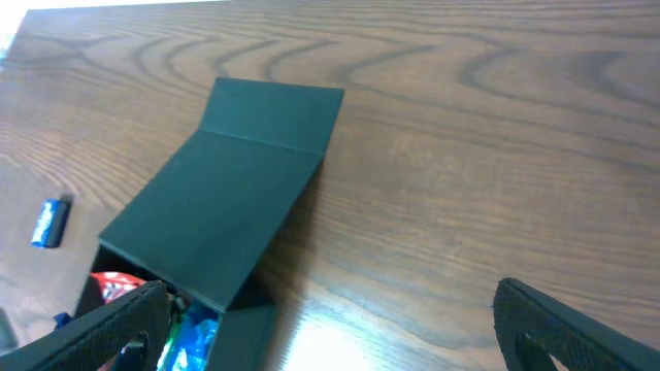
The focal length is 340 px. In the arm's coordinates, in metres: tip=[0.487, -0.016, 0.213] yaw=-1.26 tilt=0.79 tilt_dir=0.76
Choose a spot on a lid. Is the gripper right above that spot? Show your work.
Lid: at (193, 230)
Going straight down, the gripper lands at: (432, 286)
Offset right in the picture ≈ -0.226 m
Offset up in the picture ≈ 0.053 m
Picture right, in the arm's axes = (cos(yaw), sin(yaw)) = (cos(-1.26), sin(-1.26)) = (0.306, -0.952)
Picture up, in the arm's axes = (-sin(yaw), cos(yaw)) = (0.952, 0.306)
Move = offset right × picture right + offset up × picture up = -0.226 × (0.306, -0.952) + 0.053 × (0.952, 0.306) = (-0.019, 0.231) m
Goal = tip + move = (0.487, -0.016) + (-0.019, 0.231) = (0.468, 0.215) m
Length of the move = √((-0.019)² + 0.231²) = 0.232 m
Lined up (within 0.02 m)? 0.232 ≥ 0.02, so no
